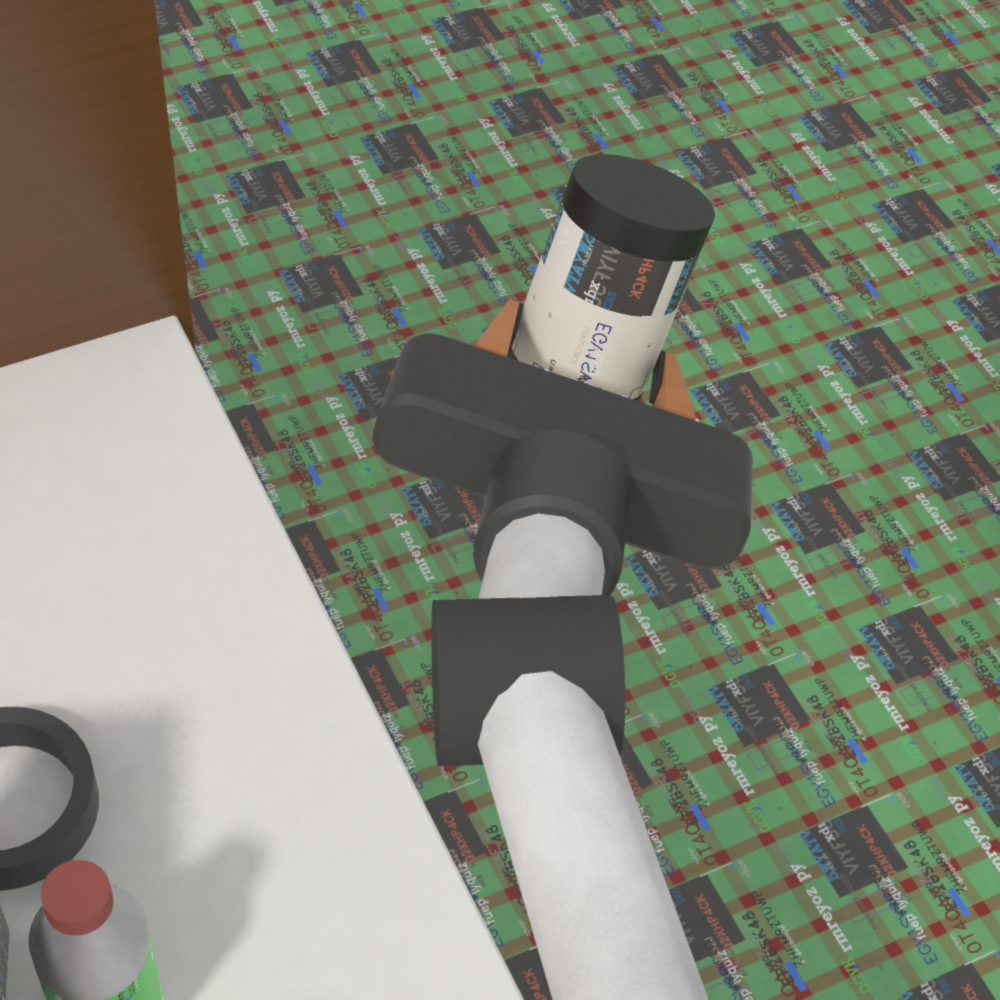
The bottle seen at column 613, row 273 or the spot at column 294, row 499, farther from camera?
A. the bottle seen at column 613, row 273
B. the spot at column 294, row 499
B.
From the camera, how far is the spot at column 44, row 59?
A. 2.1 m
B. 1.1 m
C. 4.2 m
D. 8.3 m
B.
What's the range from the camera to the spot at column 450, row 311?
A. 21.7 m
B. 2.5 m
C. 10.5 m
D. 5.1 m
B.
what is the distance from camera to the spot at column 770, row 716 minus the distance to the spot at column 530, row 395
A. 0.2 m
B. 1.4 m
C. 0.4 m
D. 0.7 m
B.
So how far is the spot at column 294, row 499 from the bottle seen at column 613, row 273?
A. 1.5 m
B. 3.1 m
A.
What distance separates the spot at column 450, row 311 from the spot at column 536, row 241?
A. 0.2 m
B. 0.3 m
A.
